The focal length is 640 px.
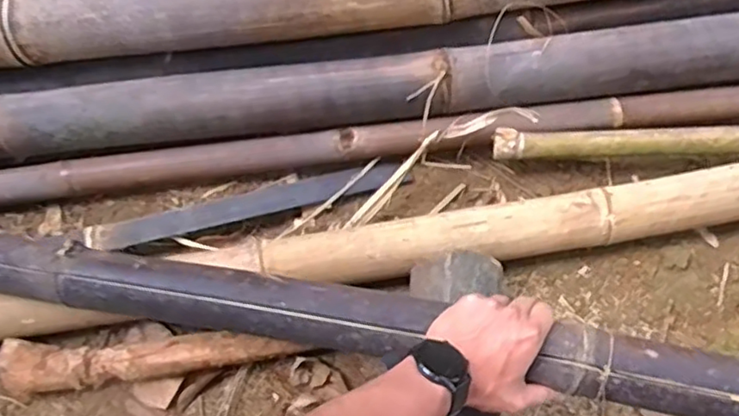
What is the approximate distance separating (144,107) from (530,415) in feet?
1.835

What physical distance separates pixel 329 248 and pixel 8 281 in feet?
1.074

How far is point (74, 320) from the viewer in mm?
718

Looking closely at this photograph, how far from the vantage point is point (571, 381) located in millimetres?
539

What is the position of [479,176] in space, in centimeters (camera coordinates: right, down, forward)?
(14.2, -4.0, 80.9)

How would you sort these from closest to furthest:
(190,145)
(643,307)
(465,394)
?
(465,394) < (643,307) < (190,145)

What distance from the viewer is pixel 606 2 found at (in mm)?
774

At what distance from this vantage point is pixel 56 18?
758 mm

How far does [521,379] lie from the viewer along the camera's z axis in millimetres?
534

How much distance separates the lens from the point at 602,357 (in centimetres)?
53.2

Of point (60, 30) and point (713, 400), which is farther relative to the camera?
point (60, 30)

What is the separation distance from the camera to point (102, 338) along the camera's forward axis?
0.745 meters

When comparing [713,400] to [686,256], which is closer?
[713,400]

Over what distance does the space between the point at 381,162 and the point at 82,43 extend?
0.377 meters

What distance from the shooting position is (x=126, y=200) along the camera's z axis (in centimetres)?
82.7

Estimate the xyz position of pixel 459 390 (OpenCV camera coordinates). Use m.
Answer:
(0.071, 0.143, 0.488)

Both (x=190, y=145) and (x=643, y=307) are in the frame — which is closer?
(x=643, y=307)

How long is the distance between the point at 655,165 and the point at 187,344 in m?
0.602

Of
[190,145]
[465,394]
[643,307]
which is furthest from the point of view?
[190,145]

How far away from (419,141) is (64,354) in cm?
46.5

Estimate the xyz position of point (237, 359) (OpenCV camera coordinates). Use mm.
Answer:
(-142, 166, 694)

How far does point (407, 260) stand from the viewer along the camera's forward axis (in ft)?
2.302

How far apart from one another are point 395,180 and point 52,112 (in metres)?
0.406
